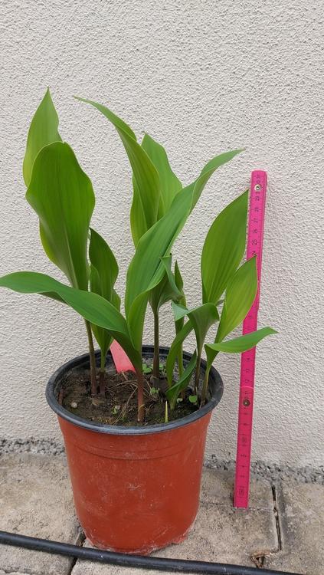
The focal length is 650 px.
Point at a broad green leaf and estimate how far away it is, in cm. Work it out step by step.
Pixel: (160, 248)
Edges: (132, 340), (227, 152)
Span in pixels = √((227 − 132)² + (340 − 152)²) = 211 px
Physical span ≈ 16.2 cm
Distance from the camera = focal length × physical span ÷ span in pixels = 650 × 16.2 ÷ 211 = 49.9 cm
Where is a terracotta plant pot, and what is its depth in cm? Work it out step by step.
Pixel: (135, 471)
Edges: (107, 356), (153, 550)
Span in pixels = √((153 − 107)² + (550 − 356)²) = 199 px
Physical span ≈ 16.8 cm
Distance from the camera = focal length × physical span ÷ span in pixels = 650 × 16.8 ÷ 199 = 54.9 cm
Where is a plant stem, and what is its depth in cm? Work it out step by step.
Pixel: (156, 349)
Edges: (155, 310), (156, 386)
Span in pixels = √((156 − 155)² + (386 − 310)²) = 76 px
Physical span ≈ 6.8 cm
Distance from the camera = focal length × physical span ÷ span in pixels = 650 × 6.8 ÷ 76 = 58.2 cm
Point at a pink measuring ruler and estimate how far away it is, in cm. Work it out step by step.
Pixel: (247, 328)
Edges: (240, 505), (259, 169)
Span in pixels = √((259 − 240)² + (505 − 169)²) = 337 px
Physical span ≈ 31.4 cm
Distance from the camera = focal length × physical span ÷ span in pixels = 650 × 31.4 ÷ 337 = 60.6 cm
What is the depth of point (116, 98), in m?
0.603
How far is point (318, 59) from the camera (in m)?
0.569
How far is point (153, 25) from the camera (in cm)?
58.0
